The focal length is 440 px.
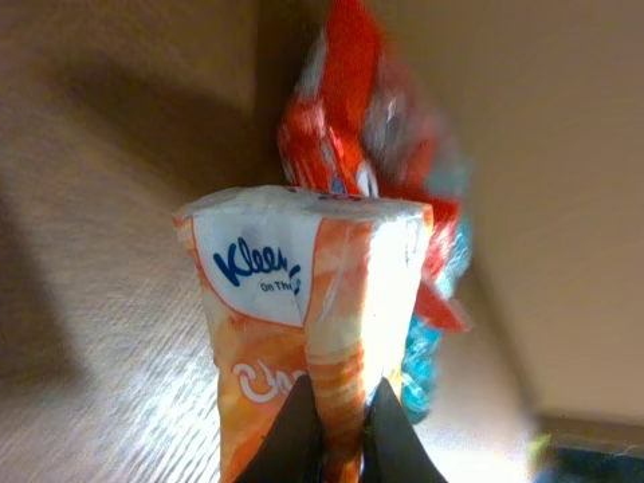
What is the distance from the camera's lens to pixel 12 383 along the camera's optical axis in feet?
0.40

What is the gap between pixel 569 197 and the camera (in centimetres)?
32.0

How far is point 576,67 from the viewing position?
25.6cm

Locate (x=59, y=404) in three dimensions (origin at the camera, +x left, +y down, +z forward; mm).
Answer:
(77, 48, 130)

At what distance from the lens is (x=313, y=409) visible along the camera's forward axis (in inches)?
3.06

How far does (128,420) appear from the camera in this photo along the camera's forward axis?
14.5cm

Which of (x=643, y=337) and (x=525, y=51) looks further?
(x=643, y=337)

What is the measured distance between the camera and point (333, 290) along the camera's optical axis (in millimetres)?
73

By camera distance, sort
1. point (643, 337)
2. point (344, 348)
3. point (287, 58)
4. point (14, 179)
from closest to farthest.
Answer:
point (344, 348), point (14, 179), point (287, 58), point (643, 337)

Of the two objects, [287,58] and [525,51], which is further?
[525,51]

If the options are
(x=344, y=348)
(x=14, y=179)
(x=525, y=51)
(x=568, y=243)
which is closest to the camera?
(x=344, y=348)

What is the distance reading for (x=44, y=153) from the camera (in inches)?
5.27

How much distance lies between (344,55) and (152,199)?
4.59 inches

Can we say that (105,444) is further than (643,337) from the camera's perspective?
No

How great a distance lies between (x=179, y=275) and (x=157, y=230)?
1.9cm

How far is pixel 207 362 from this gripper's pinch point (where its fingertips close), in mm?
91

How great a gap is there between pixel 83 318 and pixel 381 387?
0.330 ft

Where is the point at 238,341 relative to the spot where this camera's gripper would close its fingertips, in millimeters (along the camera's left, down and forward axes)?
(22, -13, 0)

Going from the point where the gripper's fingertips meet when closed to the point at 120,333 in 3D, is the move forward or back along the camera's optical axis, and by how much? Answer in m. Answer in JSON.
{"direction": "forward", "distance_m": 0.051}

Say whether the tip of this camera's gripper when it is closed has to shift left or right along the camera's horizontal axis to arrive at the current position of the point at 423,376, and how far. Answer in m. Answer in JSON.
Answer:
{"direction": "right", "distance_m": 0.054}

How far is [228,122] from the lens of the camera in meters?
0.19

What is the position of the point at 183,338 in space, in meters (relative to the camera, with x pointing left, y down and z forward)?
(0.052, 0.036, 0.164)

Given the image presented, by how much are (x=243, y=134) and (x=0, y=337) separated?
0.12 metres

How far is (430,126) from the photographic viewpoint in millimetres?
241

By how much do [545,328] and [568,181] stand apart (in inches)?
7.09

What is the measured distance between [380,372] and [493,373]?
1.335 ft

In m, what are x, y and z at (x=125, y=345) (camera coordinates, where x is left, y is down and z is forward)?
(0.065, 0.035, 0.147)
